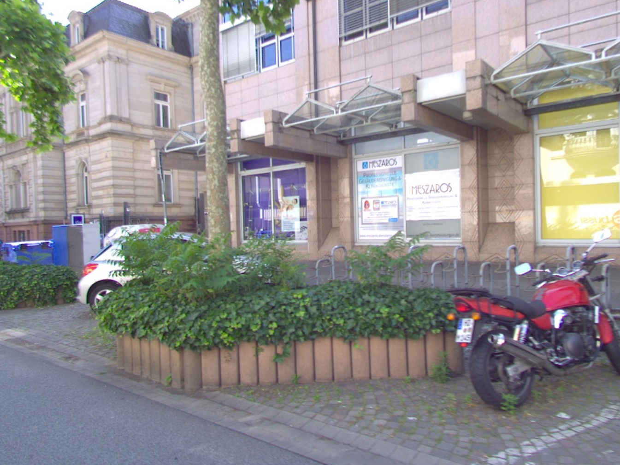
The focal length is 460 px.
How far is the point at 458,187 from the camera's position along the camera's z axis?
1215cm

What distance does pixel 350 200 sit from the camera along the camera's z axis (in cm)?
1429

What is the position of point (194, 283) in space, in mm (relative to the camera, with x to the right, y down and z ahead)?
(-1350, 590, 5505)

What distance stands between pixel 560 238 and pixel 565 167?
5.74ft

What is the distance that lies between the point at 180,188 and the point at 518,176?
2294 centimetres

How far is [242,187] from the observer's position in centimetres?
1791

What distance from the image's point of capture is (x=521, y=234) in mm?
10967

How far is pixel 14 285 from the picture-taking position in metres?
10.1

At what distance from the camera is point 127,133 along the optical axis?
88.3 feet

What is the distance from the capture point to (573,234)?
35.8 feet

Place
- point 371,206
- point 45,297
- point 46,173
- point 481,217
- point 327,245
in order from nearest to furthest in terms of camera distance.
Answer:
1. point 45,297
2. point 481,217
3. point 371,206
4. point 327,245
5. point 46,173

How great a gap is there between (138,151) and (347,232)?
706 inches

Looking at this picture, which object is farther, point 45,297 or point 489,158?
point 489,158

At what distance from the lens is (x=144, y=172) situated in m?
27.8

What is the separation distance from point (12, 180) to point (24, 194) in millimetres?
1986

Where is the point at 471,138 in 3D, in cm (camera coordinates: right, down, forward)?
(413, -234, 1154)

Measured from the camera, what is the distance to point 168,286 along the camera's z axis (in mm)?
5640

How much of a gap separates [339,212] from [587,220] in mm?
7416

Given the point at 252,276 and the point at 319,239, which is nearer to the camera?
the point at 252,276

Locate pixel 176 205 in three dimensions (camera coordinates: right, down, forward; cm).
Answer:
(-832, -162, 2932)

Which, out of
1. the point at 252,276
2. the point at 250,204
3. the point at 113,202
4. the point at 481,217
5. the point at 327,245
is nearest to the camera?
the point at 252,276

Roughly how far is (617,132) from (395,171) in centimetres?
559

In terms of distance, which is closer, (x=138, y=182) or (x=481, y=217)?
(x=481, y=217)
